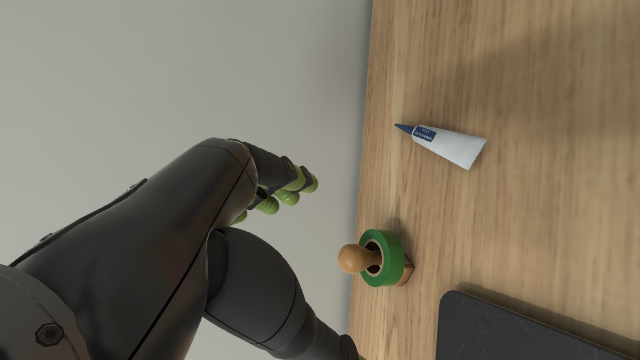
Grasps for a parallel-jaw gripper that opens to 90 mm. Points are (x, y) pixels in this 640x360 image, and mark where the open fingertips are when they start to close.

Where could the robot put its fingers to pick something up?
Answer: [[426, 157], [443, 116]]

